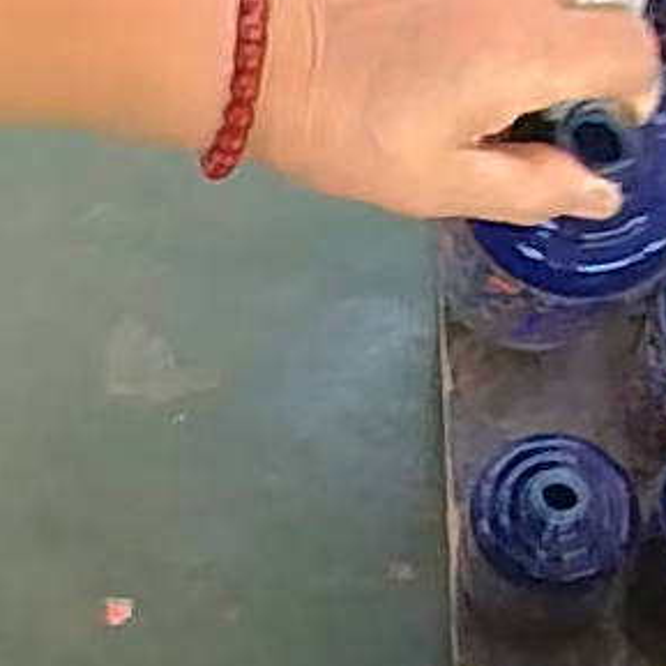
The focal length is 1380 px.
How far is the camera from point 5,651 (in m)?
0.903

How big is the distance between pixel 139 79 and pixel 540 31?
0.352ft

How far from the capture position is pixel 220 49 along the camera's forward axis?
1.209 feet

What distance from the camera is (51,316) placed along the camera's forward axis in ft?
3.208

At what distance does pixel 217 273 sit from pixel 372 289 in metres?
0.111

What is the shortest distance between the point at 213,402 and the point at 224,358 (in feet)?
0.108

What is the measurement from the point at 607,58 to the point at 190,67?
11.2cm

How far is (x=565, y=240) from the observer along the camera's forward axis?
0.441 meters

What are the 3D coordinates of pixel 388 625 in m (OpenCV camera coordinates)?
(0.037, 0.195, 0.908)

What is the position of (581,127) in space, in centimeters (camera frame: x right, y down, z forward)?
(7.6, -6.2, 42.7)

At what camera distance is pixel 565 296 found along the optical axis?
0.443 metres

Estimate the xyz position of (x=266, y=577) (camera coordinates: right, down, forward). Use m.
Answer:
(-0.045, 0.166, 0.925)

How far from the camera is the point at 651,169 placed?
0.434 metres

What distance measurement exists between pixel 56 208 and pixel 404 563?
35.5 centimetres

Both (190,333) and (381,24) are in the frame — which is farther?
(190,333)

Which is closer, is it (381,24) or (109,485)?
(381,24)

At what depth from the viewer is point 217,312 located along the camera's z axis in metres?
0.980

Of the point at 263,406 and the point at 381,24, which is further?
the point at 263,406

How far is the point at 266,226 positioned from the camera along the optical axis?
0.994m

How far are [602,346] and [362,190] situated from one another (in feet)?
1.630

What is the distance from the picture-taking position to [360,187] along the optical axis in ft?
1.288
